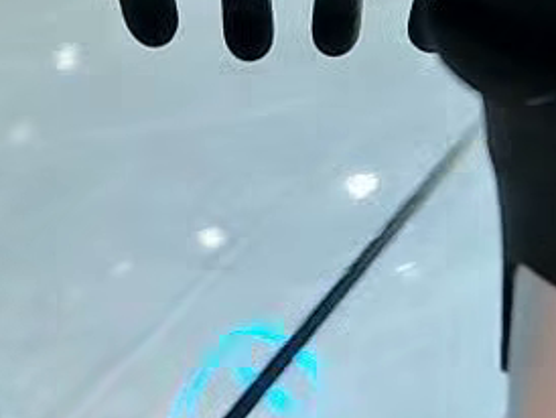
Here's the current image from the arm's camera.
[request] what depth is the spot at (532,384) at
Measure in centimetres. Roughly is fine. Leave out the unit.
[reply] 8
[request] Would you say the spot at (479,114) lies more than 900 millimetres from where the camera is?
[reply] no
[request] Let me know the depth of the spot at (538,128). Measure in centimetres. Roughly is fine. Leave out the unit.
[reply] 6
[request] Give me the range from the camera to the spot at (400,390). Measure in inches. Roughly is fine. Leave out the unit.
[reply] 11
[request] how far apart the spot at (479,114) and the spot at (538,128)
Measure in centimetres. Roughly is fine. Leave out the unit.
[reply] 33
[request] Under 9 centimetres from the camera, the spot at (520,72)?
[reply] yes
